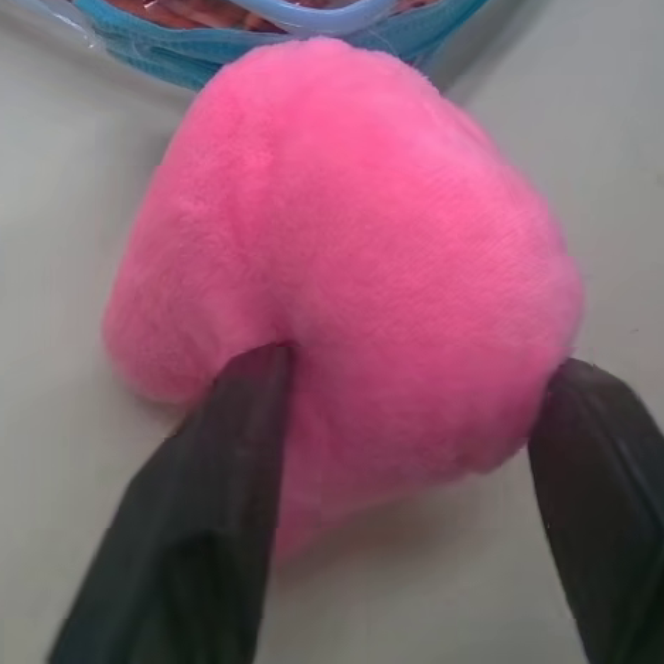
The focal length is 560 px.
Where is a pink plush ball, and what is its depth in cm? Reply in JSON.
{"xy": [330, 210], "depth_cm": 8.4}
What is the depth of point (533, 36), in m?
0.192
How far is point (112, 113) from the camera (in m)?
0.165
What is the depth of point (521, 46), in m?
0.190
